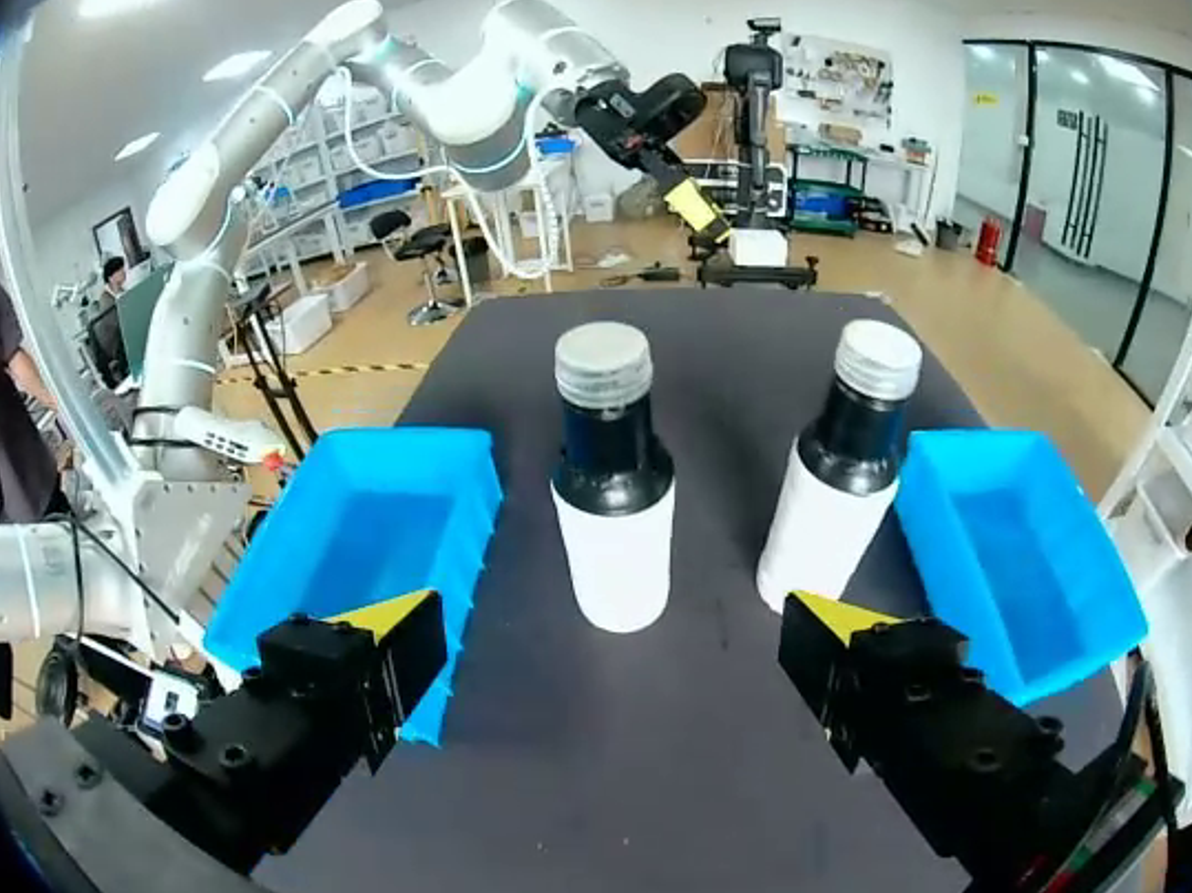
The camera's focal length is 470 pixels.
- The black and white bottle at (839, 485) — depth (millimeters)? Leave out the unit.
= 214
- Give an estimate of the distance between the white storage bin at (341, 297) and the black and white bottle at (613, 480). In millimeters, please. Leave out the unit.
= 3188
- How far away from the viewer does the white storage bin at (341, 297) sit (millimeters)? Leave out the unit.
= 2571
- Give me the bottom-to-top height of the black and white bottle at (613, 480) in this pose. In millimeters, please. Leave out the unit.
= 195
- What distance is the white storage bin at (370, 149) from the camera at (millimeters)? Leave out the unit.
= 3092
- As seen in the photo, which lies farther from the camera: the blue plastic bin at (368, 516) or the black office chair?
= black office chair
